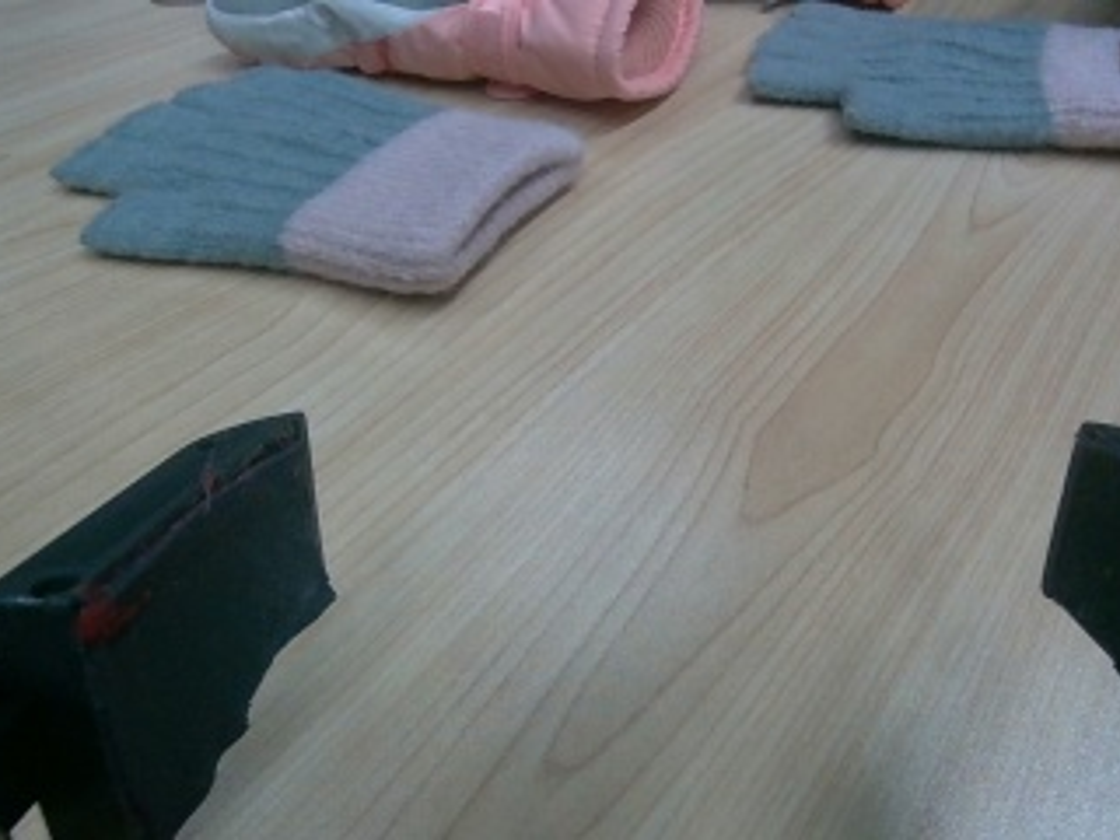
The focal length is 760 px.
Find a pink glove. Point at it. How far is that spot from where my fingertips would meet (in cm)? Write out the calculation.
Where the fingertips would meet: at (677, 471), depth ≈ 11.4 cm
Pink glove: at (568, 47), depth ≈ 24.9 cm
Ahead = object depth - fingertip depth = 24.9 - 11.4 = 13.5 cm
Right of the fingertips ≈ -2.4 cm
Down from the fingertips ≈ -13.0 cm
Total distance = sqrt(ahead^2 + right^2 + down^2) = sqrt(13.5^2 + (-2.4)^2 + (-13.0)^2) = 18.9 cm
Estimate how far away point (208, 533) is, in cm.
7.0
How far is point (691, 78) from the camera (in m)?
0.29
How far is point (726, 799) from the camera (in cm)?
11.4
